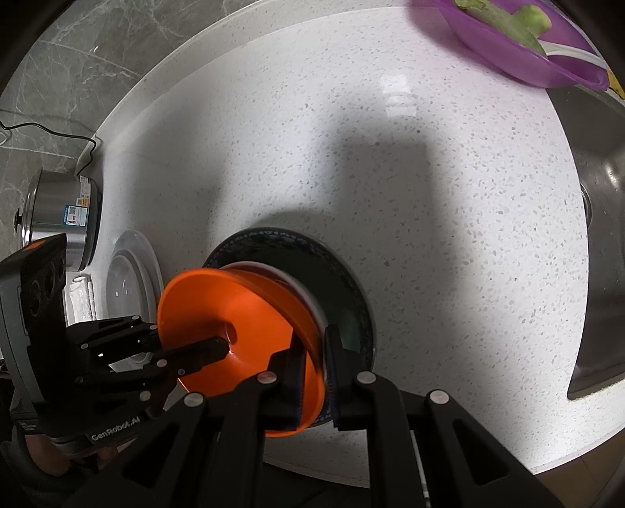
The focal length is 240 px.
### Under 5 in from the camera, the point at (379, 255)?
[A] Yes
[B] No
B

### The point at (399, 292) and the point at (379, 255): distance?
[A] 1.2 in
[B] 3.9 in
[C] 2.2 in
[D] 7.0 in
A

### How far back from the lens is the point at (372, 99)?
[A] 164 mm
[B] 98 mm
A

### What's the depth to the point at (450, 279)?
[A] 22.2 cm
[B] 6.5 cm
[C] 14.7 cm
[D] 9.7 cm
C

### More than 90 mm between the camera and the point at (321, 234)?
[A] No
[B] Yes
B

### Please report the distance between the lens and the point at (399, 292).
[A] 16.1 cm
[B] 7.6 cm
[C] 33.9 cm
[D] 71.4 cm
A

